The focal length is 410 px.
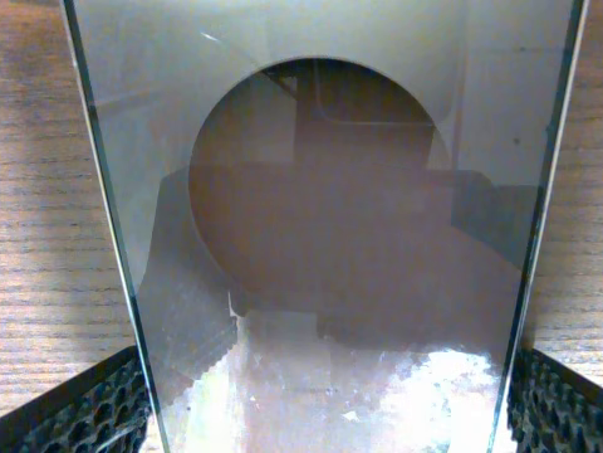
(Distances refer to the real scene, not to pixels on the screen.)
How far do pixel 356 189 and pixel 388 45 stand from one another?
0.026 m

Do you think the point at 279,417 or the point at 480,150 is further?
the point at 279,417

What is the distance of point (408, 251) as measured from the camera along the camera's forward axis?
0.083 metres

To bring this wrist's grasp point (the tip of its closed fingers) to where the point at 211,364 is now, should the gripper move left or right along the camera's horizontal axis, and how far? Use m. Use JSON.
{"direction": "left", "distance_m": 0.027}

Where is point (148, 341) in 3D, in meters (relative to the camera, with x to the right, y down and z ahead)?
(-0.035, 0.026, 0.096)

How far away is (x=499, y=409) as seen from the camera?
0.311ft

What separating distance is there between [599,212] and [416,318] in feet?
0.141

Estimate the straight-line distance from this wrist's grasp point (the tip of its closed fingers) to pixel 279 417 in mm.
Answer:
18

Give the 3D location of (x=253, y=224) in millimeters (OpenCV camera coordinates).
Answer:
(-10, 0, 85)

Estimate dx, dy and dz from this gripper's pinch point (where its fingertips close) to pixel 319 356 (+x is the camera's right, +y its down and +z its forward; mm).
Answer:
(-2, -4, -1)

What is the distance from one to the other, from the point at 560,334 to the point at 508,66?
0.197 ft

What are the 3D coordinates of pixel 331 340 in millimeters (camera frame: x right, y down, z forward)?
(7, 26, 92)

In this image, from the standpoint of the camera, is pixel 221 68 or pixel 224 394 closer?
pixel 221 68

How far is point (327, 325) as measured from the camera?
91 mm

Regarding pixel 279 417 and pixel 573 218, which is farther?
pixel 279 417

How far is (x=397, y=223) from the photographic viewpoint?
0.267 ft

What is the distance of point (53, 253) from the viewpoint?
91 mm

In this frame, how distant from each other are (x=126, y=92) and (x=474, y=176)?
0.067 metres

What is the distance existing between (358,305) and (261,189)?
33 mm

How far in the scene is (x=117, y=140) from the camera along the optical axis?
0.080 m

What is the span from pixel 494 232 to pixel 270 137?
4.8 centimetres

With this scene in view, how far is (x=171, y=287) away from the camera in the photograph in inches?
3.59

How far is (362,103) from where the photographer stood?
0.241ft

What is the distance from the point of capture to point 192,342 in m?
0.095
